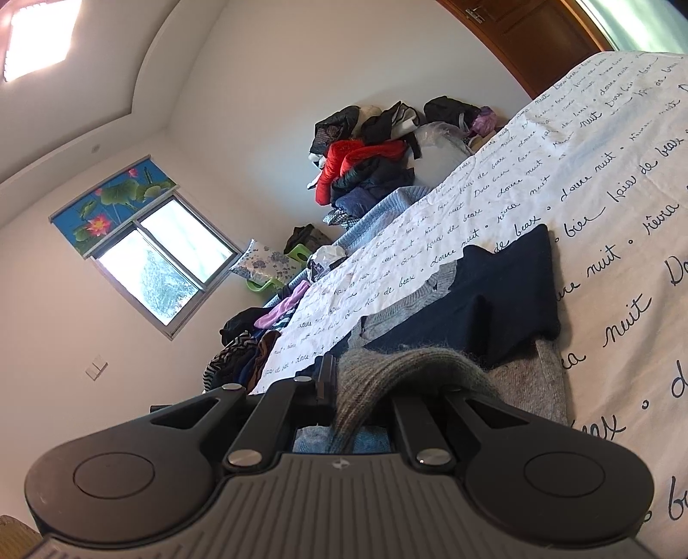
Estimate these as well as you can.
point (170,195) distance to camera: 8.9 feet
depth reading for point (570,292): 0.7 feet
point (248,144) / point (213,210) distance: 2.4 feet
closest to lens, point (426,441) or point (248,144): point (426,441)
point (229,257) depth: 9.4 feet
point (131,93) depth: 6.8 feet
